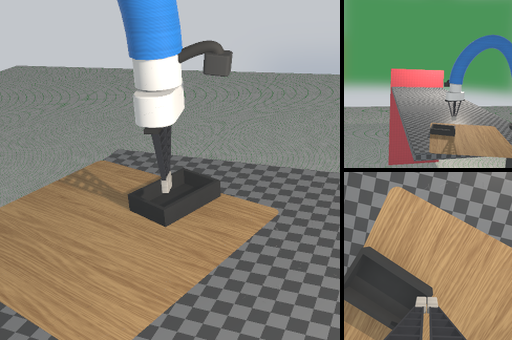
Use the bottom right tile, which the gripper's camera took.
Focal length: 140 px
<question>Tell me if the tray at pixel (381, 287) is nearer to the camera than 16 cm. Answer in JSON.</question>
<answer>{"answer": false}</answer>
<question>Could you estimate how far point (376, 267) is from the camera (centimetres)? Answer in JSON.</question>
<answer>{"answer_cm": 19.9}</answer>
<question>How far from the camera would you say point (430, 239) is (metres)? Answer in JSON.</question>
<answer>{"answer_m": 0.198}</answer>
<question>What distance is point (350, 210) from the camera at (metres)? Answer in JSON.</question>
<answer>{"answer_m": 0.191}</answer>
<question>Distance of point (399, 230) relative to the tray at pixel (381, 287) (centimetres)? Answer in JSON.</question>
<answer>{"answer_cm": 9.0}</answer>
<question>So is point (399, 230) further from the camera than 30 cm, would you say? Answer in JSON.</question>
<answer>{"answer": false}</answer>
